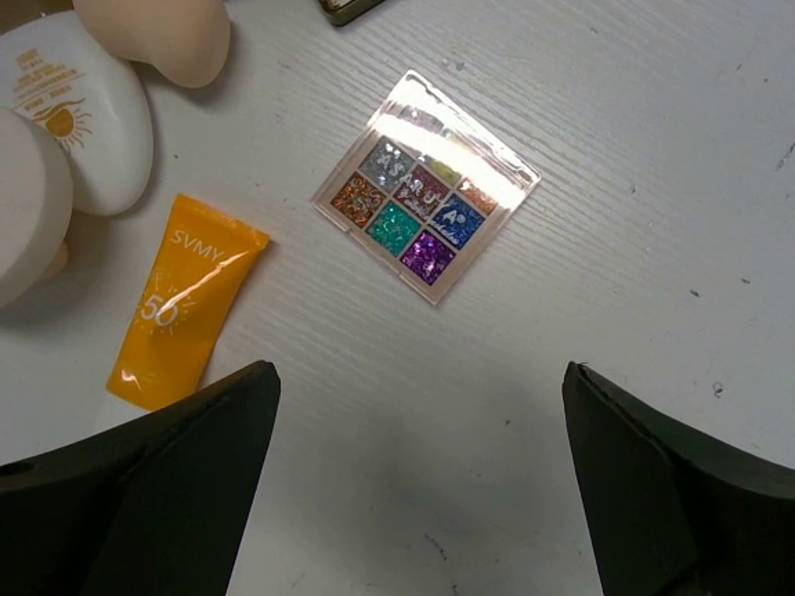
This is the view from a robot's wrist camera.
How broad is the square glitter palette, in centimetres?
7.2 cm

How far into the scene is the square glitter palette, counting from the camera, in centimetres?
23.2 cm

